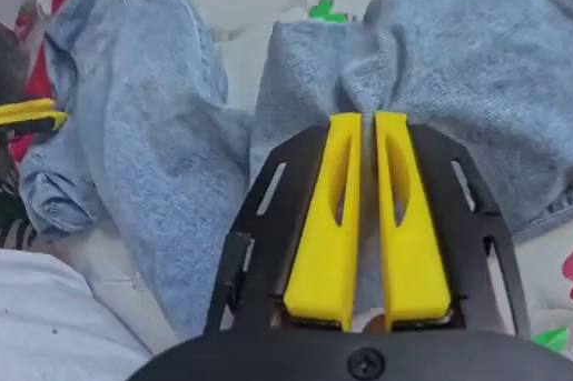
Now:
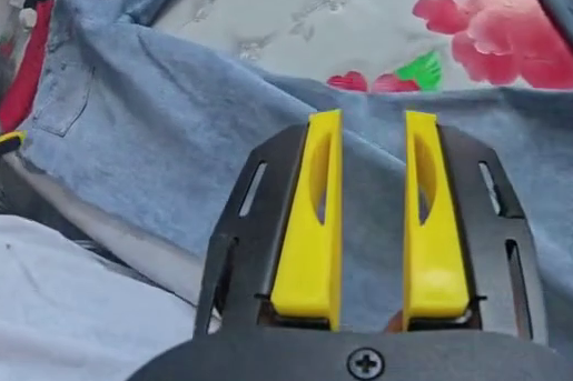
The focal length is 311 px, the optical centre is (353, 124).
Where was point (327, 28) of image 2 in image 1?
hidden
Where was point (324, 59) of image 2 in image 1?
hidden
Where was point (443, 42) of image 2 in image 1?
out of view
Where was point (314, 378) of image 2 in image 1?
on the gripper
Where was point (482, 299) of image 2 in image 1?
on the gripper
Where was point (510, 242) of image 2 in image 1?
on the gripper
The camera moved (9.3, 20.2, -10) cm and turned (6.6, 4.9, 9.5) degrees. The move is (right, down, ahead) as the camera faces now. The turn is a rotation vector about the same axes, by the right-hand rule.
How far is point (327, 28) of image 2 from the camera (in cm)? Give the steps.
Same point in image 1: hidden, so can't triangulate
Depth by eye ≈ 29.8 cm
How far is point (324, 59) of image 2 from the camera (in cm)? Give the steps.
Same point in image 1: hidden, so can't triangulate
Depth by eye ≈ 28.8 cm
